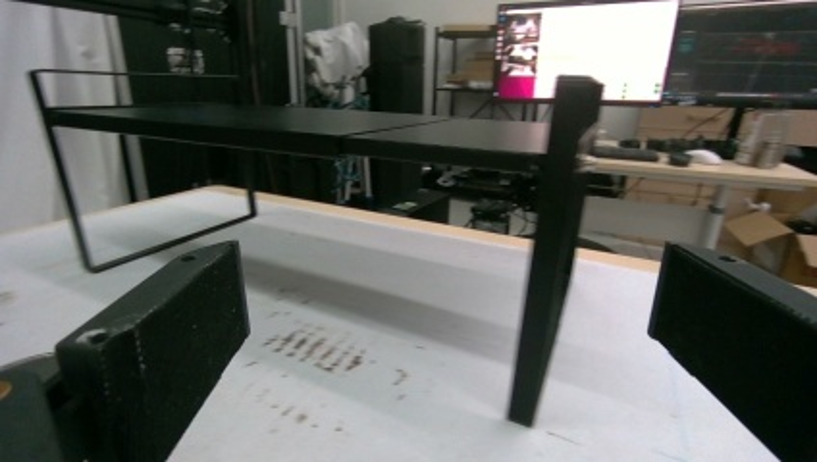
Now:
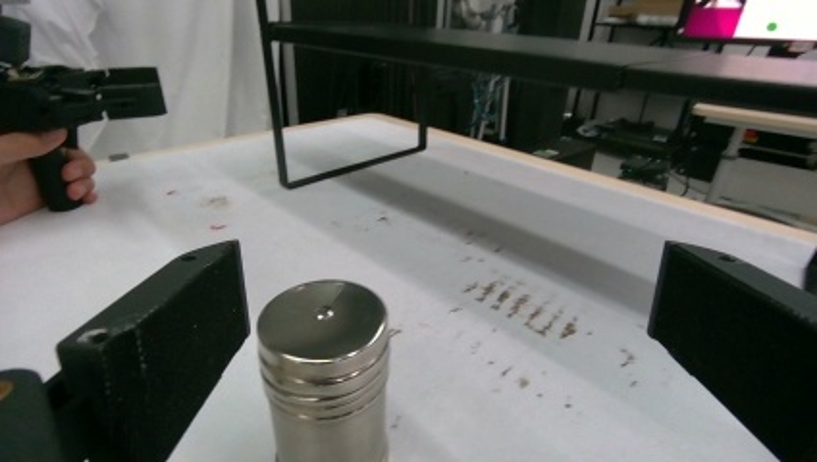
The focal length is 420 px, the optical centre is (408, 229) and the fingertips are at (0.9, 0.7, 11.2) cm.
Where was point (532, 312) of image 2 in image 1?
[324, 353]
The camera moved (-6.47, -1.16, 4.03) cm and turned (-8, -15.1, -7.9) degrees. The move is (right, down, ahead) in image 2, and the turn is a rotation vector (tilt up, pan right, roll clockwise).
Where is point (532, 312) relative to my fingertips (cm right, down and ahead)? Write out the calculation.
In image 1: (324, 353)
Lens distortion: small
Corrected for the turn = (324, 353) rotated by (8, 15.1, 7.9) degrees = (425, 285)
Shift in x = 425 - 532 = -107 px
Pixels from centre = 425 - 408 = 17 px
Depth = (focal length · move right - pixels from centre · move ahead) / shift = (420 · (-6.47) - 17 · 4.03) / (-107) = (-2717.4 - 68.51) / (-107) = -2785.91 / (-107) = 26.0 cm
Right of the camera = (x - centre x) · depth / focal length = (532 - 408) · 26.0 / 420 = 7.7 cm
Down from the camera = (y - centre y) · depth / focal length = (312 - 229) · 26.0 / 420 = 5.1 cm
Offset = (right, down, depth) - fingertips = (7.7, 5.1, 26.0) - (0.9, 0.7, 11.2) = (6.8, 4.4, 14.8) cm
If I closed now, would that point be between the fingertips? no
